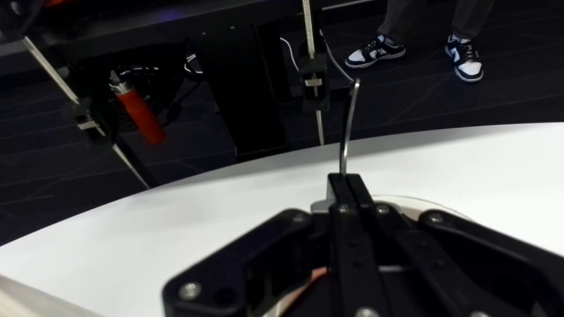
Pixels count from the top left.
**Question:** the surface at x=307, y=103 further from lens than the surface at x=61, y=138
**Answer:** no

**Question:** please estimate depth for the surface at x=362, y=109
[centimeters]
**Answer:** about 136.3 centimeters

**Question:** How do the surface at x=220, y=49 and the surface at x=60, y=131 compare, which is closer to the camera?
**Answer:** the surface at x=220, y=49

